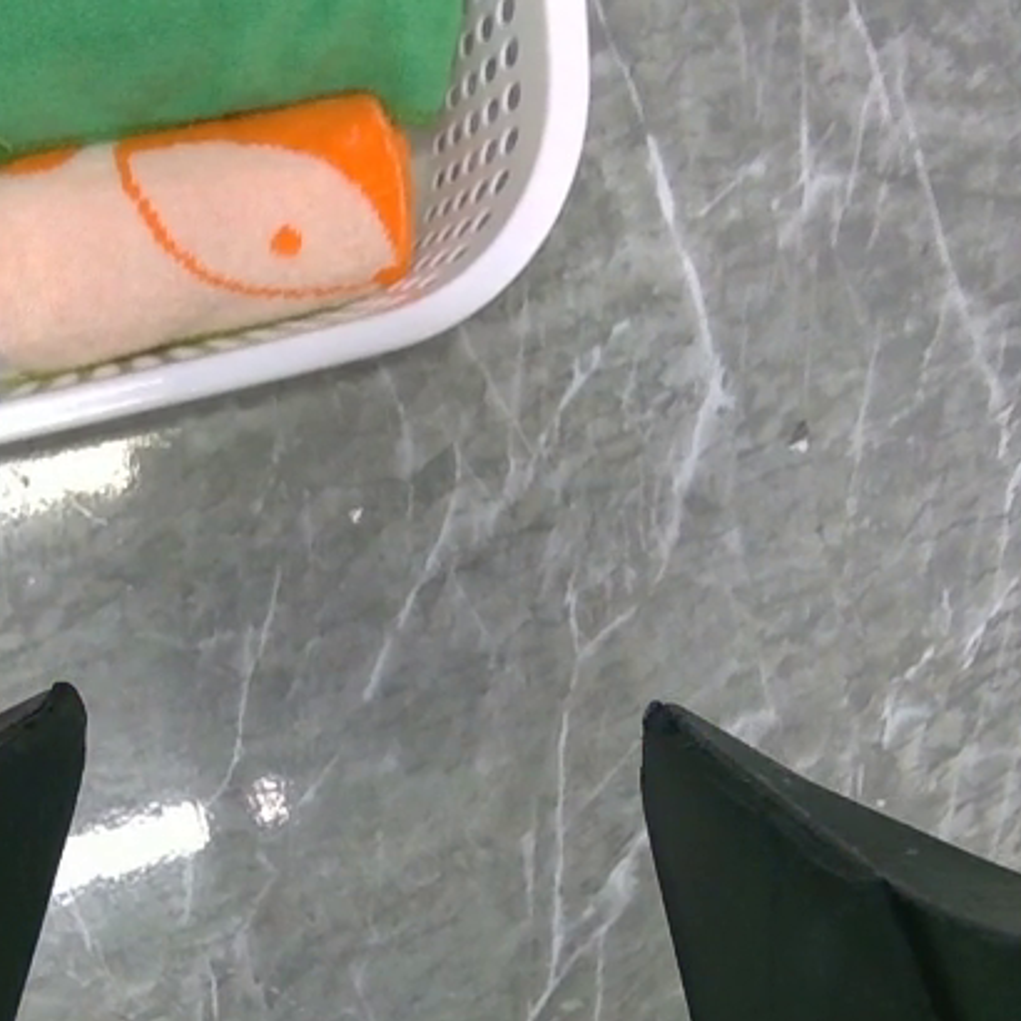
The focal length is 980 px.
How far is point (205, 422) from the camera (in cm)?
33.1
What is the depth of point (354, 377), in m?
0.340
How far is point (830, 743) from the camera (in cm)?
40.3
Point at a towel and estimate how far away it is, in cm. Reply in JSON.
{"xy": [105, 250], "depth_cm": 26.1}
